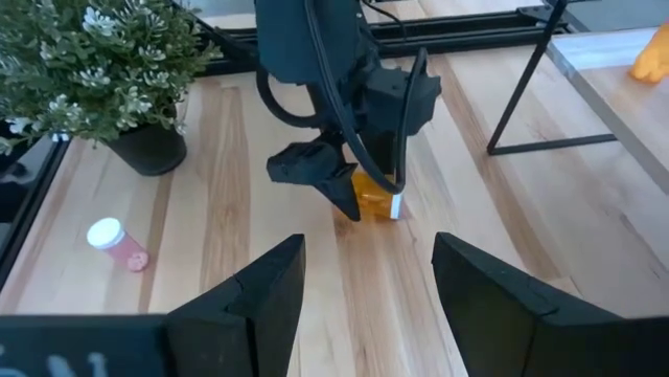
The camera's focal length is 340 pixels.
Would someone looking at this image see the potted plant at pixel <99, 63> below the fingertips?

No

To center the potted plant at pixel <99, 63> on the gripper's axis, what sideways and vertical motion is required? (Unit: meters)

Left 0.205 m, up 0.057 m

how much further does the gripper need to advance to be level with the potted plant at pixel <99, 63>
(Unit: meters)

0.193 m

